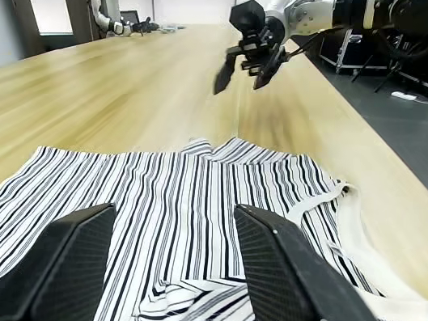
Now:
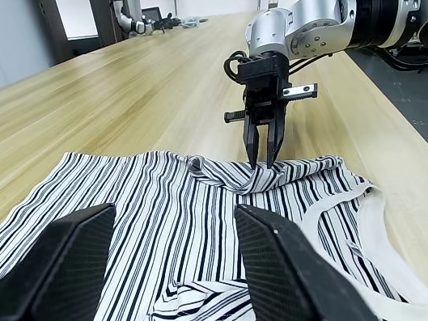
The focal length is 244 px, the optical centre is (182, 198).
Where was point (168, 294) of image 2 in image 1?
[155, 294]
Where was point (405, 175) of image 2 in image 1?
[375, 180]
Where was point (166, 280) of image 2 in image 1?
[151, 280]
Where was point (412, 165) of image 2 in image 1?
[380, 171]
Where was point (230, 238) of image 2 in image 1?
[217, 237]
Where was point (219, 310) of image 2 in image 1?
[209, 310]
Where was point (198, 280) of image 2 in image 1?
[186, 279]
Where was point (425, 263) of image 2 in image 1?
[399, 260]
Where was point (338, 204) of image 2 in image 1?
[318, 205]
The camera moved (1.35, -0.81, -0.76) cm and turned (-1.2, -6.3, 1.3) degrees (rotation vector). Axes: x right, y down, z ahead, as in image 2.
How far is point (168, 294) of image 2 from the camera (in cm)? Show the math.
In image 1: (155, 294)
Lens distortion: small
With the camera's turn undone = (155, 294) rotated by (1.2, 6.3, -1.3) degrees = (184, 288)
Disparity in x = 184 - 168 = 16 px
Pixels from centre = 184 - 182 = 2 px
Depth = (focal length · move right - pixels from centre · move ahead) / disparity = (244 · 1.35 - 2 · (-0.76)) / 16 = (329.4 - (-1.52)) / 16 = 330.92 / 16 = 20.7 cm
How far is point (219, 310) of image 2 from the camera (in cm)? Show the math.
In image 1: (209, 310)
Lens distortion: small
With the camera's turn undone = (209, 310) rotated by (1.2, 6.3, -1.3) degrees = (239, 305)
Disparity in x = 239 - 219 = 20 px
Pixels from centre = 239 - 182 = 57 px
Depth = (focal length · move right - pixels from centre · move ahead) / disparity = (244 · 1.35 - 57 · (-0.76)) / 20 = (329.4 - (-43.32)) / 20 = 372.72 / 20 = 18.6 cm
